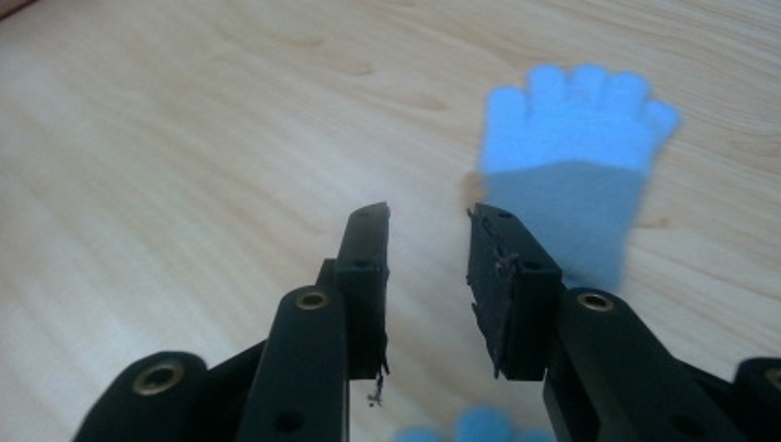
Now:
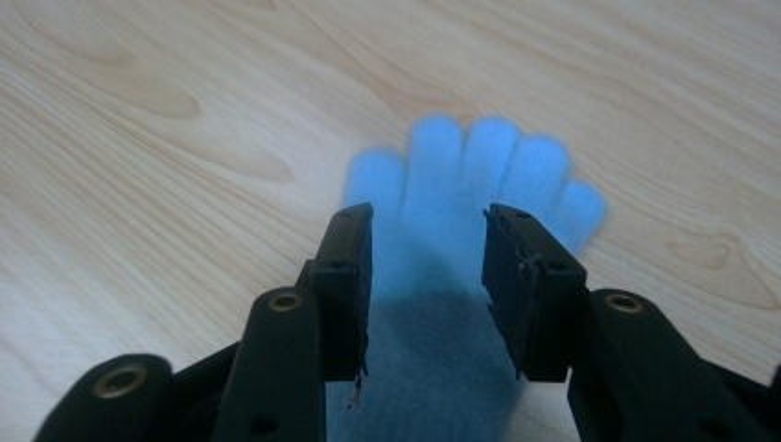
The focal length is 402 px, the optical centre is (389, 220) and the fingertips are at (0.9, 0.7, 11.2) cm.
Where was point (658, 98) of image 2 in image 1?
[714, 48]
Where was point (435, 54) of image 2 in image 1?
[536, 29]
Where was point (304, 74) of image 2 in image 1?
[443, 46]
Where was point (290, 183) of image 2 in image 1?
[445, 111]
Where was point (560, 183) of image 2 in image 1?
[642, 105]
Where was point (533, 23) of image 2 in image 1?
[607, 4]
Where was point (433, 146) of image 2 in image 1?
[546, 84]
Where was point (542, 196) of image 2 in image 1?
[629, 114]
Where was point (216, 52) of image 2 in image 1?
[378, 35]
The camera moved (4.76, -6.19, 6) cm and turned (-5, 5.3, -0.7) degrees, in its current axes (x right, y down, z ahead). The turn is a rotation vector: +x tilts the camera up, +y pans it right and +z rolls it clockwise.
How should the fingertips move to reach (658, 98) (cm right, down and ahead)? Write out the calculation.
Match in image 1: (714, 48)
Lens distortion: small
Without the rotation = (714, 48) rotated by (5, -5.3, 0.7) degrees = (670, 22)
Parallax in y = 22 - 98 = -76 px
Pixels from centre = 22 - 220 = -198 px
Depth = (focal length × move down - pixels from centre × move ahead) / parallax = (402 × (-6.19) - (-198) × 6) / (-76) = (-2488.38 - (-1188)) / (-76) = -1300.38 / (-76) = 17.1 cm
Right of the camera ≈ 11.6 cm
Down from the camera ≈ -5.3 cm
Offset = (right, down, depth) - fingertips = (11.6, -5.3, 17.1) - (0.9, 0.7, 11.2) = (10.7, -6.0, 5.9) cm
Between the fingers? no
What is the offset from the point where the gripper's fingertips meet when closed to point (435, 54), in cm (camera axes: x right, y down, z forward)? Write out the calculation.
Match in image 1: (536, 29)
Lens distortion: small
Without the rotation = (536, 29) rotated by (5, -5.3, 0.7) degrees = (503, -8)
Parallax in x = 503 - 435 = 68 px
Pixels from centre = 503 - 389 = 114 px
Depth = (focal length × move right - pixels from centre × move ahead) / parallax = (402 × 4.76 - 114 × 6) / 68 = (1913.52 - 684) / 68 = 1229.52 / 68 = 18.1 cm
Right of the camera = (x - centre x) × depth / focal length = (435 - 389) × 18.1 / 402 = 2.1 cm
Down from the camera = (y - centre y) × depth / focal length = (54 - 220) × 18.1 / 402 = -7.5 cm
Offset = (right, down, depth) - fingertips = (2.1, -7.5, 18.1) - (0.9, 0.7, 11.2) = (1.2, -8.2, 6.9) cm
Between the fingers? no
